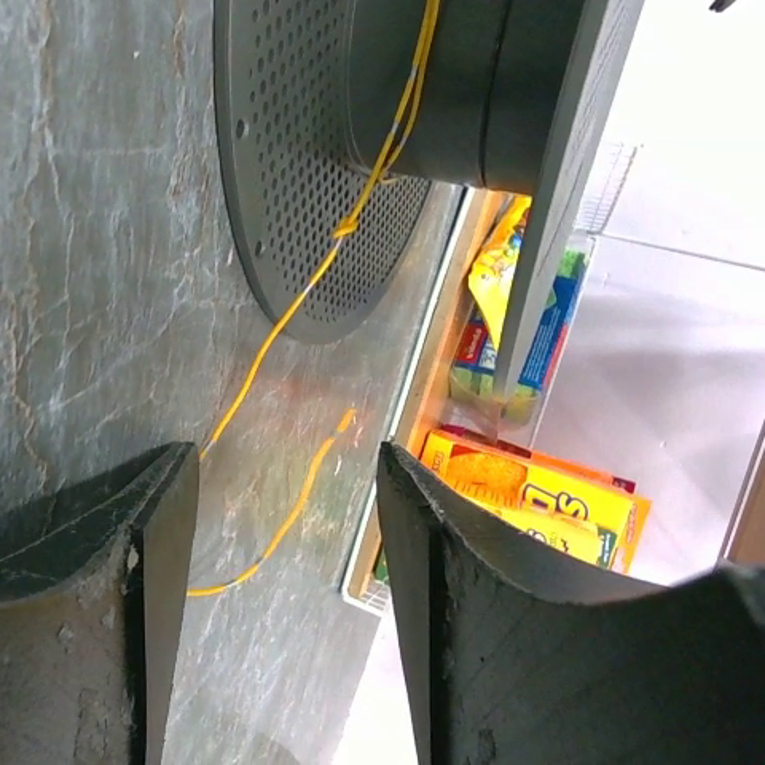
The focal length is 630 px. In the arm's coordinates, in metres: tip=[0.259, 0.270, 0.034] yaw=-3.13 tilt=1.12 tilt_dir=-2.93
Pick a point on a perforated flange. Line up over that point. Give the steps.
Perforated flange: at (290, 179)
Spot straight below the gripper: (199, 429)
Error right in the picture ≈ 0.051 m
Error up in the picture ≈ 0.046 m
Picture right, in the arm's axes = (cos(yaw), sin(yaw)) = (cos(-3.13), sin(-3.13)) = (-1.000, -0.012)
Picture up, in the arm's axes = (-sin(yaw), cos(yaw)) = (0.012, -1.000)
Move = error right · picture right + error up · picture up = 0.051 · (-1.000, -0.012) + 0.046 · (0.012, -1.000) = (-0.050, -0.047) m
Goal = tip + move = (0.259, 0.270) + (-0.050, -0.047) = (0.209, 0.223) m
Length of the move = √((-0.050)² + (-0.047)²) = 0.069 m
Lined up to begin with (within 0.02 m)? 0.069 ≥ 0.02, so no
